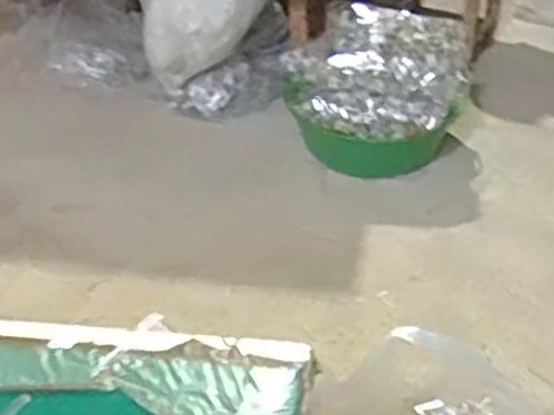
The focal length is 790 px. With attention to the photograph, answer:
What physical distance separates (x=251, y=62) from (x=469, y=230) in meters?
0.685

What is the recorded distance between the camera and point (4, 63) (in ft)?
6.939

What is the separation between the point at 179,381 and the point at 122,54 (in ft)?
5.763

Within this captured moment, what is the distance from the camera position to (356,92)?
4.835 feet

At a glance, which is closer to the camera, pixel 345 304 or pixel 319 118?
pixel 345 304

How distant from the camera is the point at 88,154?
1.698 meters

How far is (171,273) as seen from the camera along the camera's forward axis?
55.94 inches

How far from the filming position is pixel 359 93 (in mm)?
1474

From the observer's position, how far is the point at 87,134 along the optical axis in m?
1.751

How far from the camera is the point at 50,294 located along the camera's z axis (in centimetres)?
136.2

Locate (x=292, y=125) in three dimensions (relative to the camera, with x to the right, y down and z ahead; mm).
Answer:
(35, -185, 1794)

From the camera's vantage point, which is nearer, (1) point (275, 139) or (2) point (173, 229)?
(2) point (173, 229)

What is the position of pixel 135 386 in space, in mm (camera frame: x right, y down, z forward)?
(-77, 98, 432)

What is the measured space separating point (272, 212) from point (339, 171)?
0.202m

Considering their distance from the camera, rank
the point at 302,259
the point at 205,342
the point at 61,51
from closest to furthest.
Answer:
the point at 205,342 → the point at 302,259 → the point at 61,51

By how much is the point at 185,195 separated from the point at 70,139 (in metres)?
0.317

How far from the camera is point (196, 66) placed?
172.8cm

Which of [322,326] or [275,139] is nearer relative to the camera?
[322,326]

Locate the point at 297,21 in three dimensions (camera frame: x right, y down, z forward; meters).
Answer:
(0.047, -0.422, 1.814)

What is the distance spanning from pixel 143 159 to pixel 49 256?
33.7 cm

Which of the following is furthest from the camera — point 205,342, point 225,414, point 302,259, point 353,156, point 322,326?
point 353,156

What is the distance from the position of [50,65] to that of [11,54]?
23.5cm

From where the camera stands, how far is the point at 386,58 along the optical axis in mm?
1449
